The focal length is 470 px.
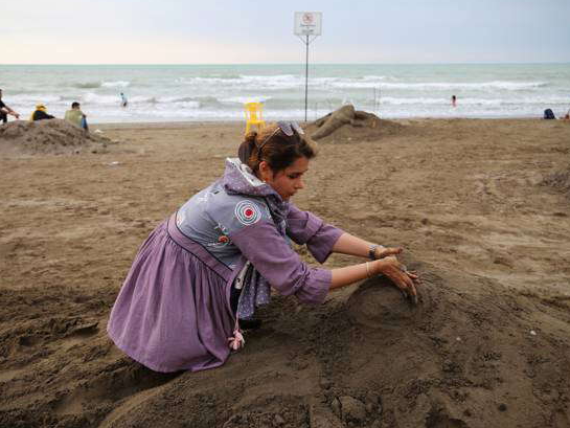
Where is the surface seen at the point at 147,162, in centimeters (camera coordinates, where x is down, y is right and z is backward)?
(-82, -220, -743)

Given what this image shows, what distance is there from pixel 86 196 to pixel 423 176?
167 inches

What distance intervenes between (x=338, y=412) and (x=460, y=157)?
6.43m

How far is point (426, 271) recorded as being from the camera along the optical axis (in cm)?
232

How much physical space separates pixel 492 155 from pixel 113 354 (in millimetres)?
6840

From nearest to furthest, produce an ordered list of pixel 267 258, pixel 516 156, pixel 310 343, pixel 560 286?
1. pixel 267 258
2. pixel 310 343
3. pixel 560 286
4. pixel 516 156

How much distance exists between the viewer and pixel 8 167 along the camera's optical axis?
6.95 meters

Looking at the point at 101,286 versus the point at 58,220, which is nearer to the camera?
the point at 101,286

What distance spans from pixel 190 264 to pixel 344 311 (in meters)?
0.75

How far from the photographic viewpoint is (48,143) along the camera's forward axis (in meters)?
8.27

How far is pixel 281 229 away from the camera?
202 cm

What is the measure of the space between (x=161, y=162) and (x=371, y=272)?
239 inches

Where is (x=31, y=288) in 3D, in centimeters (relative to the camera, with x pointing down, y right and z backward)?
(49, -167, -304)

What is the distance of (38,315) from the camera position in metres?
2.69

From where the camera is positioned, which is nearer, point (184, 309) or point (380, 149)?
point (184, 309)

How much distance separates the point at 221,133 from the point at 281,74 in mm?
32222

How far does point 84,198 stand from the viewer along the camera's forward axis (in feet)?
17.4

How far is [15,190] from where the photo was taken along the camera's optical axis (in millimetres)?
5605

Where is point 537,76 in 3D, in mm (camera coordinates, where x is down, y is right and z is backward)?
(-10886, 20016, -37375)

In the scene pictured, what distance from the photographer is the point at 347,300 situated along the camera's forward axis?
2194 millimetres

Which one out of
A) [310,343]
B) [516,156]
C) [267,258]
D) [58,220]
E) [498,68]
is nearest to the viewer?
[267,258]

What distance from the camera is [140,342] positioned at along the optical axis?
6.36ft

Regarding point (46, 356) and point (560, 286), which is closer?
point (46, 356)
